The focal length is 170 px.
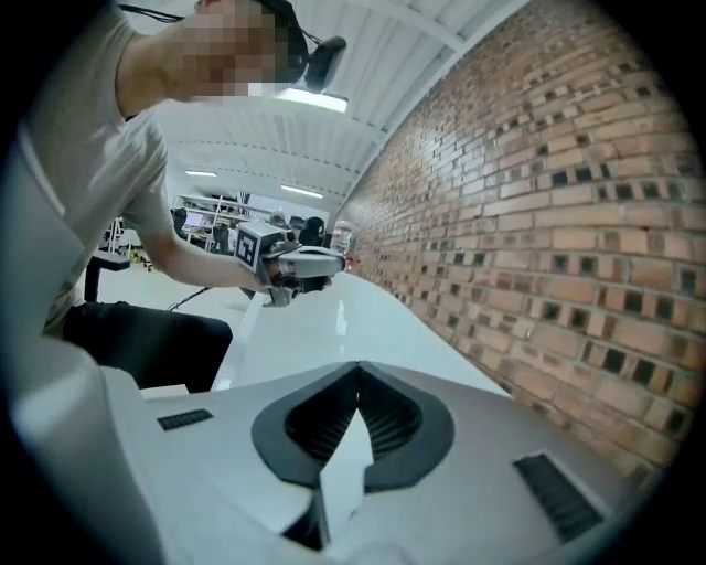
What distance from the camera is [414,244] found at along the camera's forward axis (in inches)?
35.45

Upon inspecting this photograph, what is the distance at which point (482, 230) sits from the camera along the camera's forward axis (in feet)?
1.588

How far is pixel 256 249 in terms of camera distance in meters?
0.223

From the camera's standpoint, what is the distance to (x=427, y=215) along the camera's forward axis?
81.9 cm

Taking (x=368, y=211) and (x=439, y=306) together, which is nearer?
(x=439, y=306)

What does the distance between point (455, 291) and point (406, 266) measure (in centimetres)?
39.3

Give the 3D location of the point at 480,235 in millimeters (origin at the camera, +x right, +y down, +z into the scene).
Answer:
(442, -156, 492)

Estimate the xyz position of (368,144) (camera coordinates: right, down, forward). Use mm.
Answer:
(260, -2372, 2422)

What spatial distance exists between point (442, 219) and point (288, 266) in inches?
28.89

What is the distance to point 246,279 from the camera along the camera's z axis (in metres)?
0.274

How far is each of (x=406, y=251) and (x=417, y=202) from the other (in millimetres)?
310

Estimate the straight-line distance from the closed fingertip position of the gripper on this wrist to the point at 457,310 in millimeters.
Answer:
582

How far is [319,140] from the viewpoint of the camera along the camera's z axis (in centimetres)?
255.6

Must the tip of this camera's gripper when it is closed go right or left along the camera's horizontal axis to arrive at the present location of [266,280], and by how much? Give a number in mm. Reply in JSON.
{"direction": "left", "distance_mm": 133}

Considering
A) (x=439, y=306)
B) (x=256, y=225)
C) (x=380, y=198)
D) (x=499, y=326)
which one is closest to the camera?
(x=256, y=225)

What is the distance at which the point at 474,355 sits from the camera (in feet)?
1.413

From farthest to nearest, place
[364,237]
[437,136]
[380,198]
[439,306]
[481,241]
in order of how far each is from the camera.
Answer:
[364,237] → [380,198] → [437,136] → [439,306] → [481,241]

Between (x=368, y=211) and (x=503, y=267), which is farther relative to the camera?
(x=368, y=211)

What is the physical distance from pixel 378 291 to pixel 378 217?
35.03 inches

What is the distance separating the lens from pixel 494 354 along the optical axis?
369 mm

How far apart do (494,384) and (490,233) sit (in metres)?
0.466

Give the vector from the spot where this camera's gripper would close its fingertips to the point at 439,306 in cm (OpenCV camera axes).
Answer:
(35.7, 5.4, 52.8)

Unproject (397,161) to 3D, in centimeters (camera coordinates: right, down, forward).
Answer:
(40.8, -111.1, 134.3)

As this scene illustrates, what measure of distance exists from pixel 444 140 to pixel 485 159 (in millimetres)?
412

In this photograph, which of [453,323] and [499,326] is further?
[453,323]

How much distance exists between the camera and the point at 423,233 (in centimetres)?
83.4

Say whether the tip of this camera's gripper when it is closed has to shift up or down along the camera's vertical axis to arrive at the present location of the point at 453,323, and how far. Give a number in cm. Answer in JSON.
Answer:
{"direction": "down", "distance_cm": 10.7}
